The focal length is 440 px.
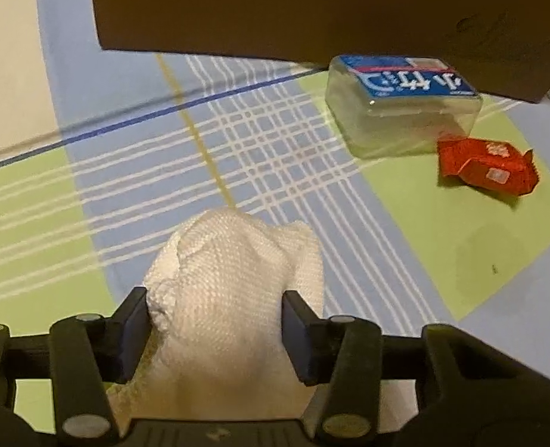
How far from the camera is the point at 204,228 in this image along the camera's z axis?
0.487ft

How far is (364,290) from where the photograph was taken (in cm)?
21.3

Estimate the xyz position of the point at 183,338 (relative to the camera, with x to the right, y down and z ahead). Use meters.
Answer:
(-0.027, 0.035, 0.129)

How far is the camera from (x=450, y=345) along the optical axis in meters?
0.091

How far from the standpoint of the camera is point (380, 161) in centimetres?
25.2

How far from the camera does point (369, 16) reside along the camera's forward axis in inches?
9.30

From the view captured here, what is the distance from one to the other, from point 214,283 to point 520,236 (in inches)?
8.13

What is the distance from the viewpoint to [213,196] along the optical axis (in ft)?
0.723

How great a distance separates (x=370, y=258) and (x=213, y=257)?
4.19 inches

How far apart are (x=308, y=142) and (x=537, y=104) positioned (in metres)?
0.220

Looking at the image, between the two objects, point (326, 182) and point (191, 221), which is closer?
point (191, 221)

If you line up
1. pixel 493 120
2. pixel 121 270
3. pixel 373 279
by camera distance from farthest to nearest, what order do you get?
1. pixel 493 120
2. pixel 373 279
3. pixel 121 270

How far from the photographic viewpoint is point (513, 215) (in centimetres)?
25.5

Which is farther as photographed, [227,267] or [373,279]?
[373,279]

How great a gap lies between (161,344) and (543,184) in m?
0.275

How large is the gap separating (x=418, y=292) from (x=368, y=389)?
0.154 metres

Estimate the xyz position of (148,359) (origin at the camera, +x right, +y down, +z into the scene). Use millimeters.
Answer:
(-39, 43, 131)

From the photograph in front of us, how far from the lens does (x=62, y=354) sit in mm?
80

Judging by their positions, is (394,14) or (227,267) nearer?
(227,267)

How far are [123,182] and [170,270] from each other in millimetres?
88

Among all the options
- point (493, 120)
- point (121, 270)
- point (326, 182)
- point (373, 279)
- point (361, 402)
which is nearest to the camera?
point (361, 402)

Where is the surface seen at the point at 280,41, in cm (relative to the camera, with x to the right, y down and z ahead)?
(0.5, -10.9, 25.3)

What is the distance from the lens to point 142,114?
0.233 m
